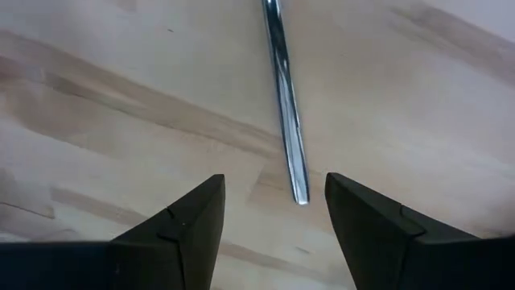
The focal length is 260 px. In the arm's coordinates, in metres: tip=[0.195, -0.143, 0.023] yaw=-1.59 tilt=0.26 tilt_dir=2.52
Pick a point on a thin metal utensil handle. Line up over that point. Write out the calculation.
Thin metal utensil handle: at (286, 113)
Going straight down, the gripper lands at: (285, 145)
Offset right in the picture ≈ 0.000 m
Offset up in the picture ≈ 0.018 m
Picture right, in the arm's axes = (cos(yaw), sin(yaw)) = (cos(-1.59), sin(-1.59)) = (-0.019, -1.000)
Picture up, in the arm's axes = (-sin(yaw), cos(yaw)) = (1.000, -0.019)
Move = offset right · picture right + offset up · picture up = 0.000 · (-0.019, -1.000) + 0.018 · (1.000, -0.019) = (0.018, 0.000) m
Goal = tip + move = (0.195, -0.143) + (0.018, 0.000) = (0.213, -0.143) m
Length of the move = √(0.018² + 0.000²) = 0.018 m
Lined up before moving (within 0.02 m)? 0.018 < 0.02, so yes
